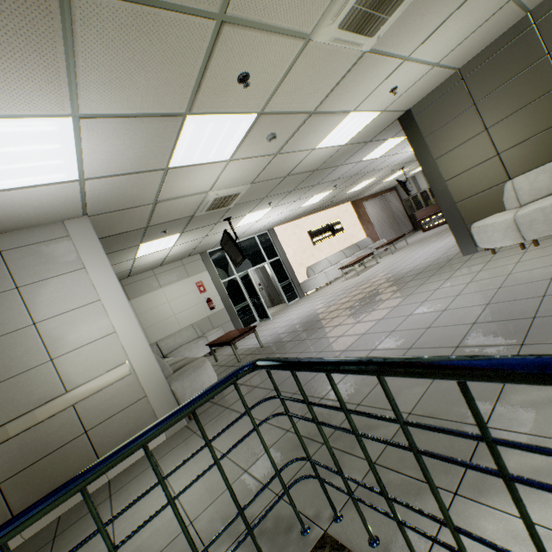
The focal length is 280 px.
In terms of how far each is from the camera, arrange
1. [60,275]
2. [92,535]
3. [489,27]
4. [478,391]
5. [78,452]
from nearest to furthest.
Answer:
[92,535]
[478,391]
[78,452]
[60,275]
[489,27]

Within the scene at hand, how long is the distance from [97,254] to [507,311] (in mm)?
5060

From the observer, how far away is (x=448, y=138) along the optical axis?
17.8 ft

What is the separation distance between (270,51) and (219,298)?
8255 millimetres

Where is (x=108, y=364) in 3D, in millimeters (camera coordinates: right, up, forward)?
(-2224, -1172, 3658)

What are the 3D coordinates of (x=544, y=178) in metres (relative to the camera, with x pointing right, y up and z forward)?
(4.37, 1.58, 4.49)

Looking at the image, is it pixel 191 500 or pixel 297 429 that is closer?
pixel 297 429

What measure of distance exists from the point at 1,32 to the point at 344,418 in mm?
3485

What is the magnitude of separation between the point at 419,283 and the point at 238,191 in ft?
13.3

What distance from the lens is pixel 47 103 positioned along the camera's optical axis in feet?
6.86

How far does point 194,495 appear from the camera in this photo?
2314 millimetres

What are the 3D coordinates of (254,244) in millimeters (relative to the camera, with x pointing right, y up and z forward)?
(-879, 1309, 11477)

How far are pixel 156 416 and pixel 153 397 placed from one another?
25 cm

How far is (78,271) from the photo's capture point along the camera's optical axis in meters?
3.74

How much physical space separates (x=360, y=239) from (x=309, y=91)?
40.4ft

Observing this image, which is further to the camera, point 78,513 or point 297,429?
point 78,513

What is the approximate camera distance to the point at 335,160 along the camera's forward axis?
6840 millimetres

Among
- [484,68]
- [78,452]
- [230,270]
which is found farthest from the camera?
[230,270]

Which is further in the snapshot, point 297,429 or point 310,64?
point 310,64

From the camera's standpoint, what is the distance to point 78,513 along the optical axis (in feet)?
9.54

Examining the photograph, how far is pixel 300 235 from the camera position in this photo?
12844 mm

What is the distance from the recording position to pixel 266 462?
7.52 feet

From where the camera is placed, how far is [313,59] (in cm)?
297
